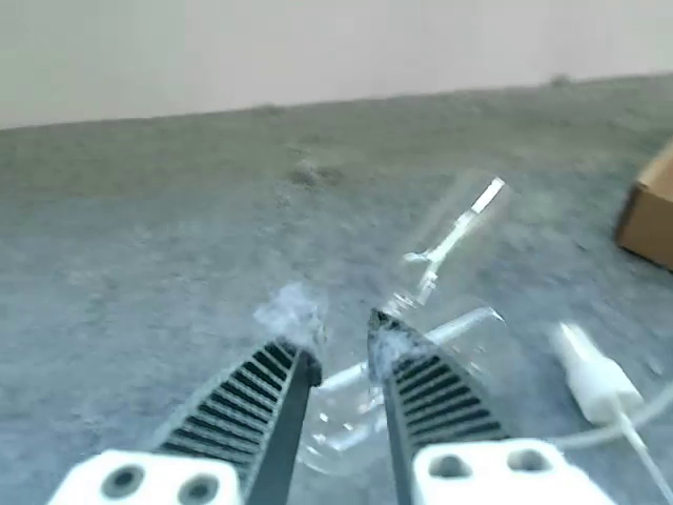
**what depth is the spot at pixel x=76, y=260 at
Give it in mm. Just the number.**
304

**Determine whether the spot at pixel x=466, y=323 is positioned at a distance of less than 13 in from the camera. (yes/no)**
yes

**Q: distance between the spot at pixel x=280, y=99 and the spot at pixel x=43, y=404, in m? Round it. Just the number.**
0.31

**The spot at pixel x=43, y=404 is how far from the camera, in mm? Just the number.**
228

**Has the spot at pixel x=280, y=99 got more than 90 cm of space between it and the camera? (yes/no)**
no

